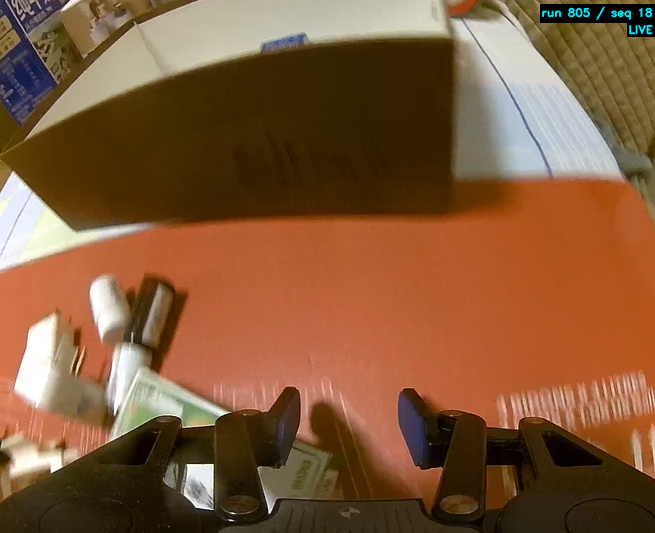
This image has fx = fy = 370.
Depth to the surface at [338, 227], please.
24.0 cm
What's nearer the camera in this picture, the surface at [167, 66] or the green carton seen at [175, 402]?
the green carton seen at [175, 402]
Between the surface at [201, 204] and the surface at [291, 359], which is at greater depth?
the surface at [201, 204]
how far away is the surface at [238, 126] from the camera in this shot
18.5 cm
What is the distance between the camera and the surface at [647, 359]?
14.7 cm
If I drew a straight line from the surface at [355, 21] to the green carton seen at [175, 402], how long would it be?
37.7 cm
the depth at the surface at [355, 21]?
33.0 cm
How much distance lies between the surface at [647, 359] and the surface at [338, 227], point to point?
20.9 cm
